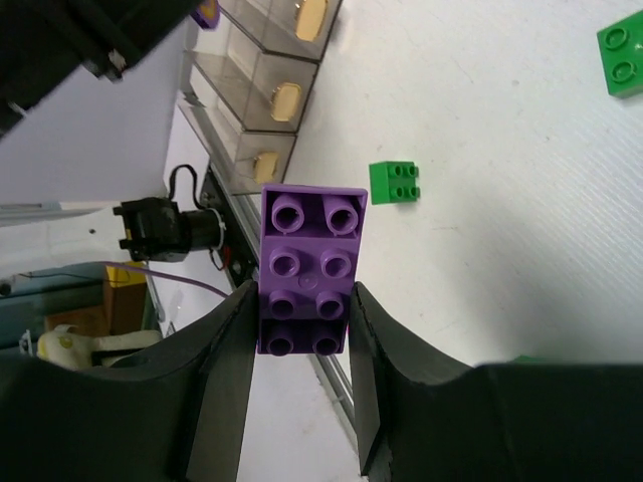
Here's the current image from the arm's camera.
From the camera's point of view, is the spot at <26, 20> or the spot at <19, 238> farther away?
spot at <19, 238>
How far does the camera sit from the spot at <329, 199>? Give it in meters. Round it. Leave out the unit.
0.12
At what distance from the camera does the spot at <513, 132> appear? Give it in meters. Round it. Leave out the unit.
0.24
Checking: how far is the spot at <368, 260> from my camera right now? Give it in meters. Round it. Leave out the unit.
0.37
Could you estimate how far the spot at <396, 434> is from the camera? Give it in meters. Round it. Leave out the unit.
0.06
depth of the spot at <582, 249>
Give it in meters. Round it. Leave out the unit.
0.22
